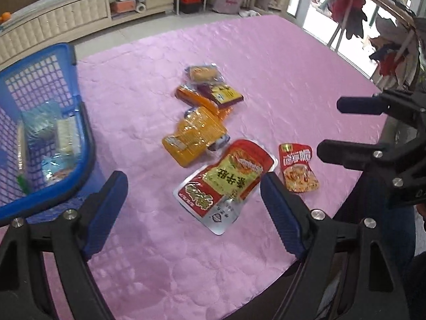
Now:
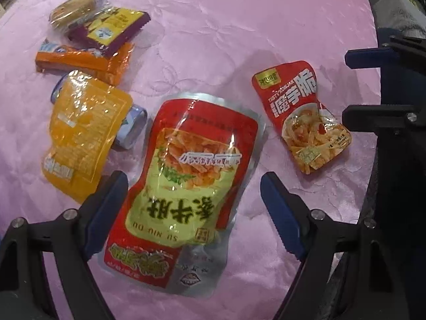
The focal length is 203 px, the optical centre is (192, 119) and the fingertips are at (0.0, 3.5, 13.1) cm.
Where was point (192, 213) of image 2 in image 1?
[235, 181]
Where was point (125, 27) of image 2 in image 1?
[231, 99]
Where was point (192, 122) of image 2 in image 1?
[247, 149]
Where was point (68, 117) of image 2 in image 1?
[194, 124]
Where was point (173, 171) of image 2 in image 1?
[234, 162]
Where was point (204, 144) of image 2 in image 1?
[249, 159]
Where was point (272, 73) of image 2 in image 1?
[290, 146]
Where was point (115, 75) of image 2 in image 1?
[219, 118]
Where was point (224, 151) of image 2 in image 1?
[256, 165]
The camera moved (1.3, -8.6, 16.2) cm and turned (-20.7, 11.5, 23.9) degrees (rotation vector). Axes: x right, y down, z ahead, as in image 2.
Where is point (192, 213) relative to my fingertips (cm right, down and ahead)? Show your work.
Match in image 1: (235, 181)
Lens distortion: small
Without the rotation = (235, 181) rotated by (20.7, -11.5, -23.9) degrees = (199, 94)
Shift in y = 94 - 213 = -119 px
Pixels from centre = 94 - 119 = -25 px
Depth = (focal length * move down - pixels from centre * move ahead) / shift = (203 * (-8.6) - (-25) * 16.2) / (-119) = (-1745.8 - (-405)) / (-119) = -1340.8 / (-119) = 11.3 cm
Right of the camera ≈ 0.0 cm
Down from the camera ≈ 5.7 cm
Offset = (right, down, depth) - fingertips = (0.0, 5.7, 11.3) - (0.0, 3.5, 13.1) = (0.0, 2.2, -1.8) cm
Between the fingers? maybe
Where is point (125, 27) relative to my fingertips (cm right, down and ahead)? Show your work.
Match in image 1: (231, 99)
Lens distortion: too large to triangulate
Depth by eye ≈ 15.4 cm
Right of the camera ≈ -5.8 cm
Down from the camera ≈ -7.9 cm
Offset = (right, down, depth) - fingertips = (-5.8, -7.9, 15.4) - (0.0, 3.5, 13.1) = (-5.8, -11.4, 2.3) cm
Between the fingers? no
